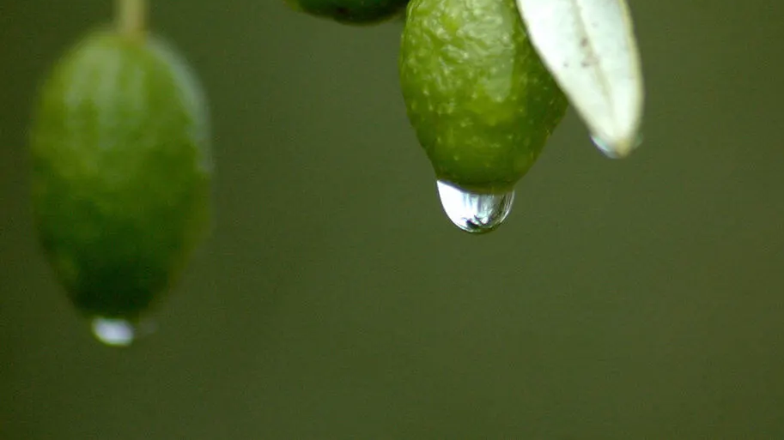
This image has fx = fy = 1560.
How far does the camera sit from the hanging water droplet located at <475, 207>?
Its depth is about 0.120 m.
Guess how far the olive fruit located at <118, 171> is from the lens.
Approximately 0.136 m.
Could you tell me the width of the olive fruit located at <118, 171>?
Best guess: 0.016 m.
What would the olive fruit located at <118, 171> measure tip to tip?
Roughly 0.025 m.
